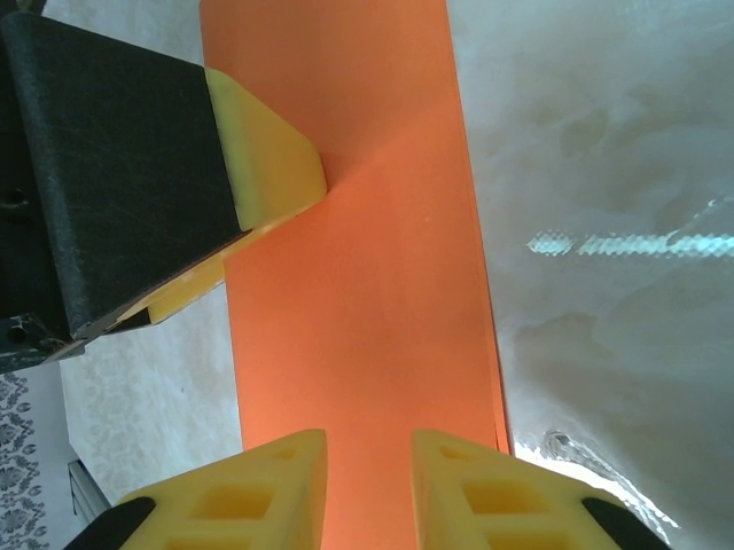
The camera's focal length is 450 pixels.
how far from the paper at (367, 322) are the gripper tips right now
[inches] Format: JSON -> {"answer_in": 2.1}
